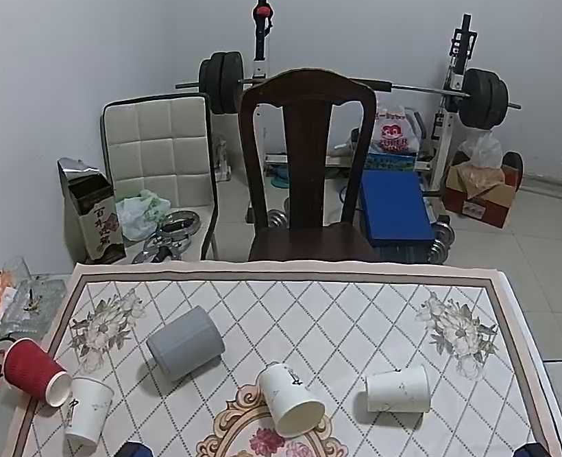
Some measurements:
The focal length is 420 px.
> what is distance between point column 491, row 238 and point column 310, row 103
A: 4.5 feet B: 1.4 feet C: 0.7 feet D: 2.5 feet
A
> What depth would a depth sensor at the camera report for point column 451, row 99?
A: 6.6 feet B: 10.8 feet
A
> distance camera point column 310, row 103
A: 4.2 feet B: 2.0 feet
A
> how far away is point column 138, row 119 from point column 451, row 99
A: 4.9 feet B: 2.2 feet C: 3.3 feet
A
> Report the depth value at point column 138, row 119.
A: 3.0 feet B: 1.3 feet C: 2.0 feet D: 4.6 feet
D
